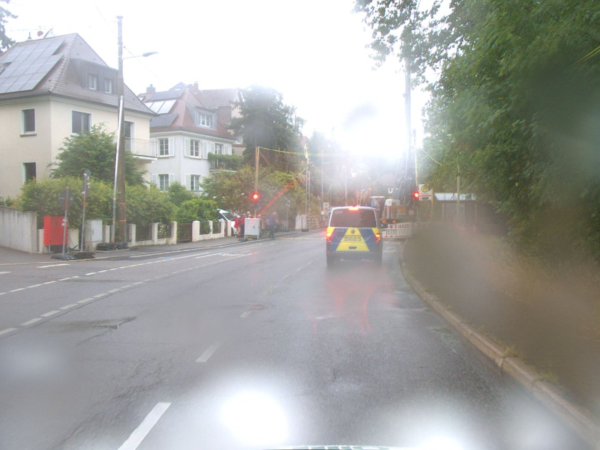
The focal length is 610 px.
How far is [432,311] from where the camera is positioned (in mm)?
10369

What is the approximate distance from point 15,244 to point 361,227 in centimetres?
1301

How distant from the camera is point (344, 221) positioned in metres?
19.7

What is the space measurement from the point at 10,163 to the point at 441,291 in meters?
32.0

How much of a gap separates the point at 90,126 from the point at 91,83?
8.88 ft

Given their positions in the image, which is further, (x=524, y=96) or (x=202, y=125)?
(x=202, y=125)

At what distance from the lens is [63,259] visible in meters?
19.8

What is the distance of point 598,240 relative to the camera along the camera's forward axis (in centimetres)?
1157

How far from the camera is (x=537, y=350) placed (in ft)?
21.4

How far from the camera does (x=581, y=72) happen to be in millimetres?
7545

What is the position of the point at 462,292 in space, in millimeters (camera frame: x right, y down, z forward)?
(3098, 1227, 11490)

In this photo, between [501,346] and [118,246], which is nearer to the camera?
[501,346]

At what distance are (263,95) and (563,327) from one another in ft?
188

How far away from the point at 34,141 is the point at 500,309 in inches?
1297

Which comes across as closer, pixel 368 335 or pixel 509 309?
pixel 368 335

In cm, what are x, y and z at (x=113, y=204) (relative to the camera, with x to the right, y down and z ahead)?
(-789, -82, 2567)

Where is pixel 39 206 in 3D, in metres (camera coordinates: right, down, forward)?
(-9.34, -0.64, 21.88)

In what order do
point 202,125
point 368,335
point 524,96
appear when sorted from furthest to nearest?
point 202,125
point 524,96
point 368,335

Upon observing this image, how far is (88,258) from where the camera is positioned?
20.4 meters

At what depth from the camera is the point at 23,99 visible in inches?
1415

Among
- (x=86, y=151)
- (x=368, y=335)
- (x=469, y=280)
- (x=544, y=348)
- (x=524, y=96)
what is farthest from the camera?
(x=86, y=151)

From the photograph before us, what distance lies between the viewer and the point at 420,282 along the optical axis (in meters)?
13.6

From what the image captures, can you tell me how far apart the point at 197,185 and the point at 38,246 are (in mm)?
34374
